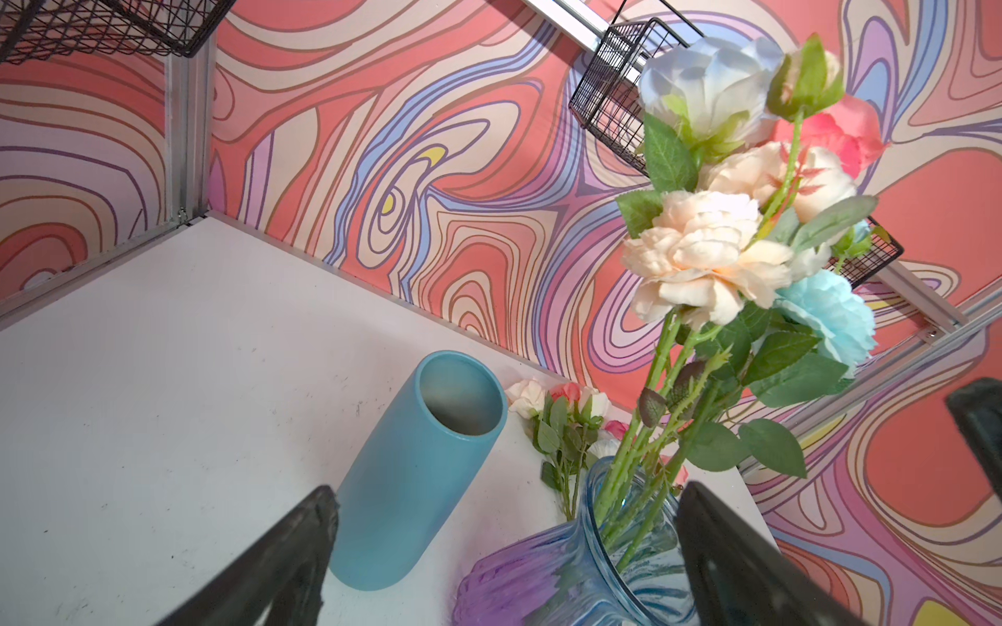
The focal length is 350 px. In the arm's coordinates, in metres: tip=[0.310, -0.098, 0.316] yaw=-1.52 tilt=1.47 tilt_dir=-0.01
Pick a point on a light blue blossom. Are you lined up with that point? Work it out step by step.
Light blue blossom: at (819, 301)
Spot straight below the gripper: below the picture
Offset right in the picture ~ 0.181 m
Offset up in the picture ~ 0.132 m
Picture right, in the arm's axes = (cos(yaw), sin(yaw)) = (cos(-1.52), sin(-1.52)) = (0.051, -0.999)
Picture up, in the arm's axes = (-sin(yaw), cos(yaw)) = (0.999, 0.051)
Move = offset right * picture right + offset up * picture up = 0.181 * (0.051, -0.999) + 0.132 * (0.999, 0.051) = (0.141, -0.174) m
New position = tip + move = (0.310, -0.098) + (0.141, -0.174) = (0.451, -0.272) m
Length of the move = sqrt(0.141**2 + (-0.174)**2) = 0.224 m
Lined up (within 0.02 m)? 0.224 >= 0.02, so no
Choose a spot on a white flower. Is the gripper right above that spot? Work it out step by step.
White flower: at (694, 264)
Spot straight below the gripper: below the picture
Offset right in the picture ~ 0.070 m
Offset up in the picture ~ 0.101 m
Picture right, in the arm's axes = (cos(yaw), sin(yaw)) = (cos(-1.52), sin(-1.52)) = (0.051, -0.999)
Picture up, in the arm's axes = (-sin(yaw), cos(yaw)) = (0.999, 0.051)
Move = offset right * picture right + offset up * picture up = 0.070 * (0.051, -0.999) + 0.101 * (0.999, 0.051) = (0.104, -0.065) m
New position = tip + move = (0.310, -0.098) + (0.104, -0.065) = (0.414, -0.163) m
Length of the move = sqrt(0.104**2 + (-0.065)**2) = 0.123 m
Lined up (within 0.02 m)? 0.123 >= 0.02, so no
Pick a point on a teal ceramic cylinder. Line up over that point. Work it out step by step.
Teal ceramic cylinder: at (426, 448)
Spot straight below the gripper: below the picture
Offset right in the picture ~ 0.008 m
Offset up in the picture ~ 0.087 m
Picture right, in the arm's axes = (cos(yaw), sin(yaw)) = (cos(-1.52), sin(-1.52)) = (0.051, -0.999)
Picture up, in the arm's axes = (-sin(yaw), cos(yaw)) = (0.999, 0.051)
Move = offset right * picture right + offset up * picture up = 0.008 * (0.051, -0.999) + 0.087 * (0.999, 0.051) = (0.087, -0.004) m
New position = tip + move = (0.310, -0.098) + (0.087, -0.004) = (0.397, -0.102) m
Length of the move = sqrt(0.087**2 + (-0.004)**2) = 0.087 m
Lined up before moving (within 0.02 m)? 0.087 >= 0.02, so no
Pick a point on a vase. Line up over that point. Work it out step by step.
Vase: at (548, 581)
Spot straight below the gripper: below the picture
Offset right in the picture ~ 0.132 m
Offset up in the picture ~ 0.059 m
Picture right, in the arm's axes = (cos(yaw), sin(yaw)) = (cos(-1.52), sin(-1.52)) = (0.051, -0.999)
Picture up, in the arm's axes = (-sin(yaw), cos(yaw)) = (0.999, 0.051)
Move = offset right * picture right + offset up * picture up = 0.132 * (0.051, -0.999) + 0.059 * (0.999, 0.051) = (0.066, -0.129) m
New position = tip + move = (0.310, -0.098) + (0.066, -0.129) = (0.376, -0.227) m
Length of the move = sqrt(0.066**2 + (-0.129)**2) = 0.145 m
Lined up before moving (within 0.02 m)? 0.145 >= 0.02, so no
